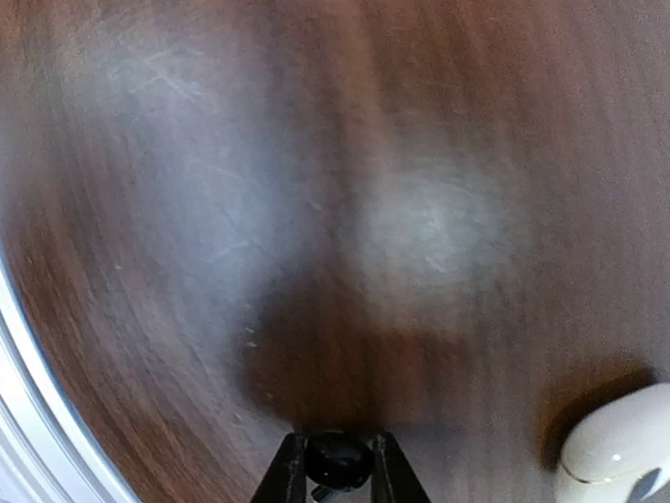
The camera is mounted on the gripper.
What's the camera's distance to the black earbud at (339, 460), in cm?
8.3 cm, roughly.
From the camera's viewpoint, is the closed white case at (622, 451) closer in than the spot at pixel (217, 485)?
yes
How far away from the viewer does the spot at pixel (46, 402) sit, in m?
That's 0.098 m.
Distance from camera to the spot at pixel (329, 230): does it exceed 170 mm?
no
